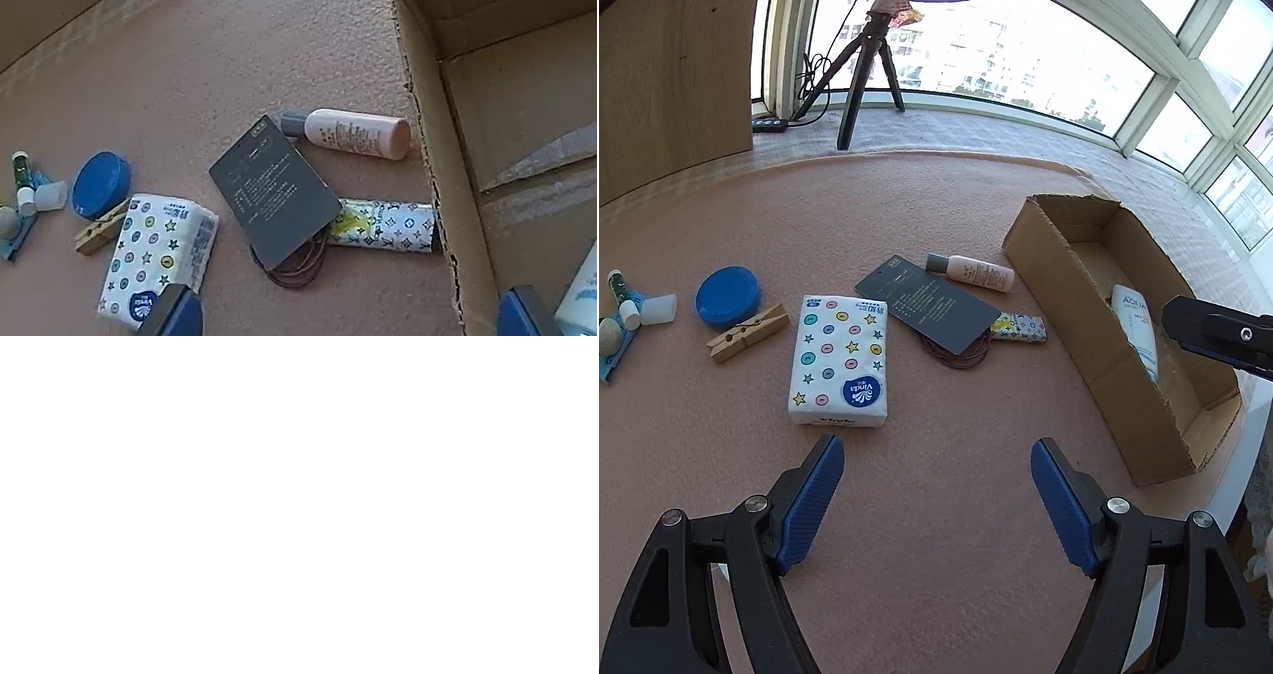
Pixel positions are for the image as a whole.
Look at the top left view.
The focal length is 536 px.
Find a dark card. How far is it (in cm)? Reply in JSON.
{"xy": [271, 200], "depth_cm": 27.5}
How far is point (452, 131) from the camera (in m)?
0.241
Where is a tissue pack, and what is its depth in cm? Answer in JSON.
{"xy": [159, 260], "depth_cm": 26.3}
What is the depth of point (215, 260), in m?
0.283
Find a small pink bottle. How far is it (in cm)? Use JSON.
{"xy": [353, 132], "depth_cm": 26.0}
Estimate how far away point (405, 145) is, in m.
0.258
